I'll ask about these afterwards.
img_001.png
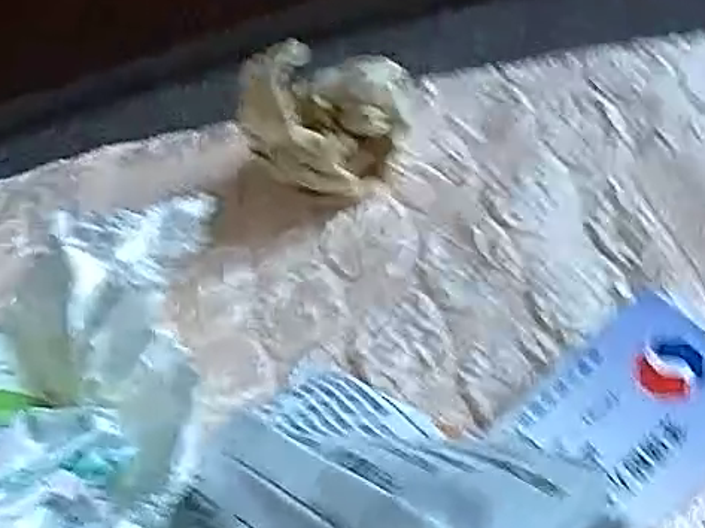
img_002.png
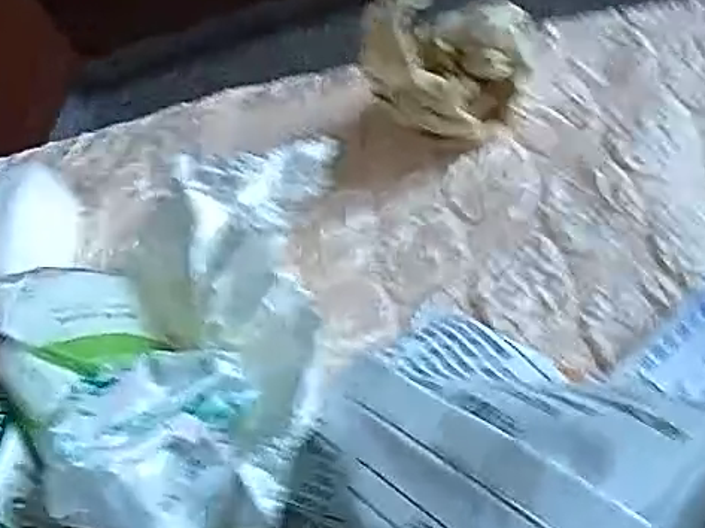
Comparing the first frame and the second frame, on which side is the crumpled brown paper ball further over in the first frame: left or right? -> left
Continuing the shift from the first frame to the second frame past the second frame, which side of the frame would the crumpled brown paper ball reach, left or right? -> right
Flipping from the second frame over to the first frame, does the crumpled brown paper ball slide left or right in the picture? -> left
